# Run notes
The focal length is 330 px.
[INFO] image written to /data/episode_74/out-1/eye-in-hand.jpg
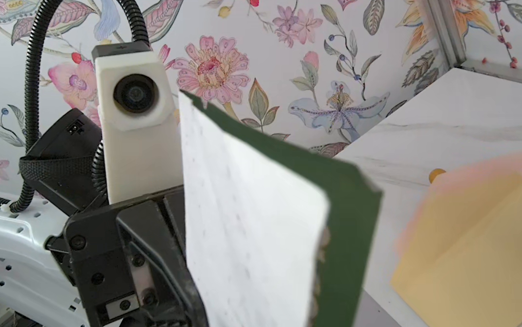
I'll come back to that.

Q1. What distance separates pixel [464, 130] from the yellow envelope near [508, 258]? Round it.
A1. around 25 cm

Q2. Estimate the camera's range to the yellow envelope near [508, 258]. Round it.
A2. around 38 cm

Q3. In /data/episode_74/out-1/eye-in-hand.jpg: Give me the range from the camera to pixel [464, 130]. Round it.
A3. around 56 cm

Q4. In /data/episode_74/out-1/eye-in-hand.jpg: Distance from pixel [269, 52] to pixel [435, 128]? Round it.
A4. around 36 cm

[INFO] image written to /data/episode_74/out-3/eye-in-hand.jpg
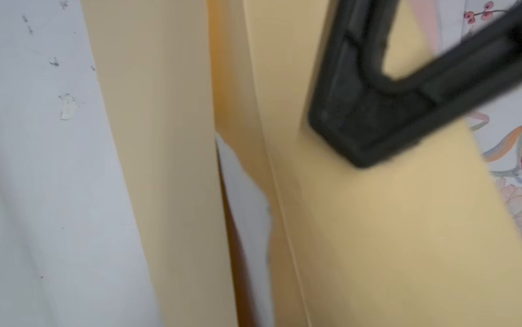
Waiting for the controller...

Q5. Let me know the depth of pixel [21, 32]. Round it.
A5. around 17 cm

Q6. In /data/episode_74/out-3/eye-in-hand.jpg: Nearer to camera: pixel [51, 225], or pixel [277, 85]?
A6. pixel [277, 85]

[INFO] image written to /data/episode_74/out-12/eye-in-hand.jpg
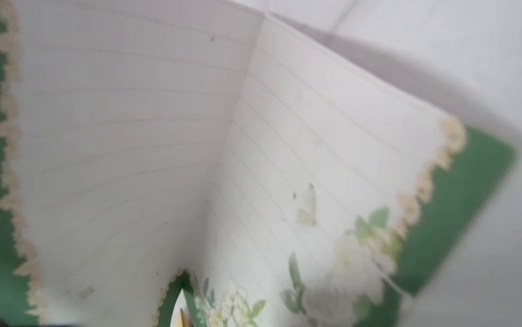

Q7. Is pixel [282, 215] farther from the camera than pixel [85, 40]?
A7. yes

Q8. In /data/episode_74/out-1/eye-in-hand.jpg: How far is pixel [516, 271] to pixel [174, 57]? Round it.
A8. around 64 cm

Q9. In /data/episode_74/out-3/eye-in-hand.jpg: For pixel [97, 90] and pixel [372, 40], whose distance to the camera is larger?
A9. pixel [97, 90]

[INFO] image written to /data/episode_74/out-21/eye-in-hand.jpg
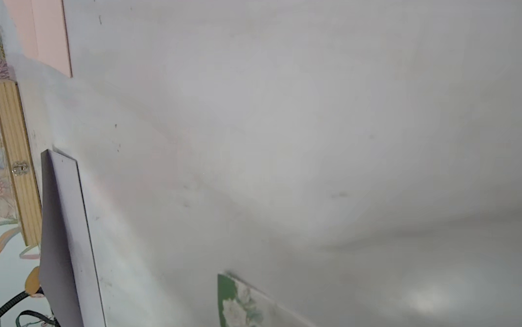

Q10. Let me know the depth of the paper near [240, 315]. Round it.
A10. around 12 cm

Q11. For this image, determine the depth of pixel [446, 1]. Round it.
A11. around 5 cm

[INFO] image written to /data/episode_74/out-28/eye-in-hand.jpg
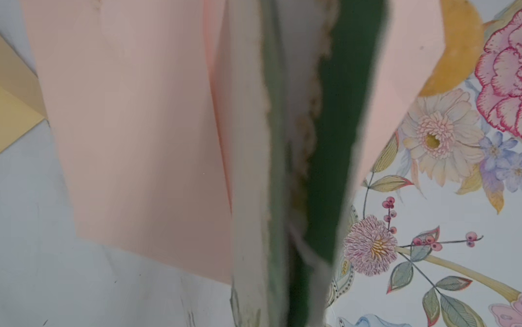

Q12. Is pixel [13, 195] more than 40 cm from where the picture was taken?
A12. no

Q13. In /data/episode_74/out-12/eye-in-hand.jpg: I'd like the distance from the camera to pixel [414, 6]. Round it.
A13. around 7 cm

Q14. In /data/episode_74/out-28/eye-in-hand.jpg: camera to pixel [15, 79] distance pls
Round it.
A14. around 17 cm

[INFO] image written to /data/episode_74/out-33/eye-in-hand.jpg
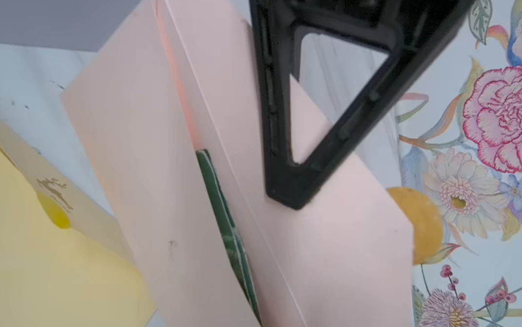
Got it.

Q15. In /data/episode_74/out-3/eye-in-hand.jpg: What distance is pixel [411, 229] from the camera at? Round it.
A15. around 7 cm

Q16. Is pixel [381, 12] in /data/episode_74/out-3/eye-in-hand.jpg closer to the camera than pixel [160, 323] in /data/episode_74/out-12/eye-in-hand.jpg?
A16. yes

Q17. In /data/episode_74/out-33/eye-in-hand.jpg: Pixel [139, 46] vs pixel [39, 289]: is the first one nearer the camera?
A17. yes

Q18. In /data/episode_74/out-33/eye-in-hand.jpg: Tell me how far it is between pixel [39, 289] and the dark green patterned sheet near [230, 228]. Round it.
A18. around 16 cm

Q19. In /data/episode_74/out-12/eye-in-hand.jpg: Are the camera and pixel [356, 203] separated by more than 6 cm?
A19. yes

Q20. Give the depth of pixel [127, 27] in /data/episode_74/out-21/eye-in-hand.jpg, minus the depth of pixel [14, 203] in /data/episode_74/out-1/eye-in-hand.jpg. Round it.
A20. -15 cm

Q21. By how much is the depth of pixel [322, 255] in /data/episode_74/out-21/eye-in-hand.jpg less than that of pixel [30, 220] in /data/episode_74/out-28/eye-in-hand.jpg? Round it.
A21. 11 cm

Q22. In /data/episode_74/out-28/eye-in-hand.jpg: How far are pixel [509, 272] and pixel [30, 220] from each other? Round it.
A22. around 52 cm

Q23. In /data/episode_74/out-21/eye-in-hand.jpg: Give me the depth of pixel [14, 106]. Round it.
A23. around 49 cm

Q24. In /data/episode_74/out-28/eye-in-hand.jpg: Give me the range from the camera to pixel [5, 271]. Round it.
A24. around 19 cm

